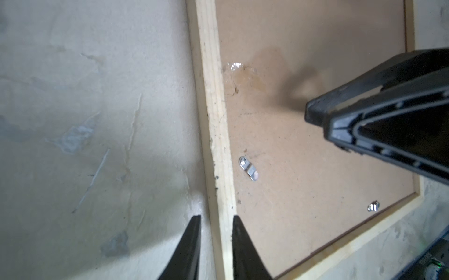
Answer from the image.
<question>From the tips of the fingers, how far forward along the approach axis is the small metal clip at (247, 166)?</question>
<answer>0.045 m</answer>
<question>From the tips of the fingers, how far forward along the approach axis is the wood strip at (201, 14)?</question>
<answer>0.066 m</answer>
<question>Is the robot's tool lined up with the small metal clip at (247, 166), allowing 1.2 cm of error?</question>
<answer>no</answer>
